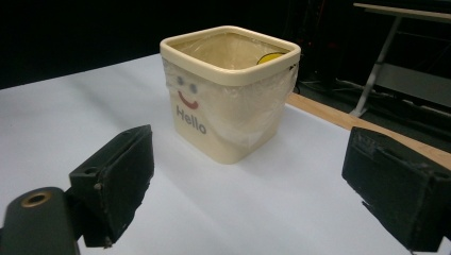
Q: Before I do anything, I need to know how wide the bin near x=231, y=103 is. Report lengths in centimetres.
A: Around 18.8 cm across.
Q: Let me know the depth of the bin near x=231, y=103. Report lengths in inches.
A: The bin near x=231, y=103 sits about 10.5 in away.
